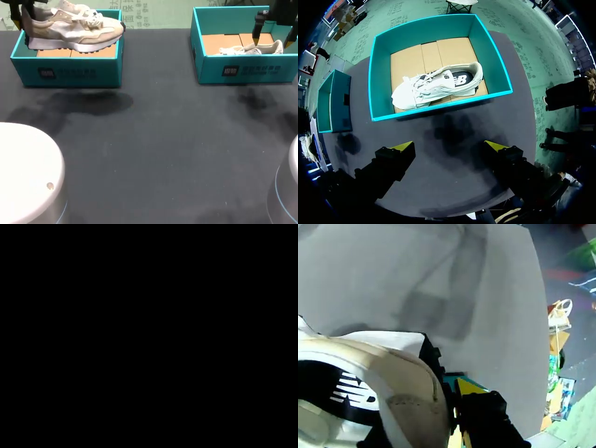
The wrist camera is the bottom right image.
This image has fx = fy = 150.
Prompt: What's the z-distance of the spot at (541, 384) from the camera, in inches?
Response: 19.7 in

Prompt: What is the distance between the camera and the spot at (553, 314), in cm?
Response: 91.0 cm

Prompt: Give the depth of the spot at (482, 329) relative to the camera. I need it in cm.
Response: 45.0 cm

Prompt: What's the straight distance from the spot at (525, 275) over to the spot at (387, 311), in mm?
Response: 515 mm

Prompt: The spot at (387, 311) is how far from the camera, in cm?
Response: 39.1 cm

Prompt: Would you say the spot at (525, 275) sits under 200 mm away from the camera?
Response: no

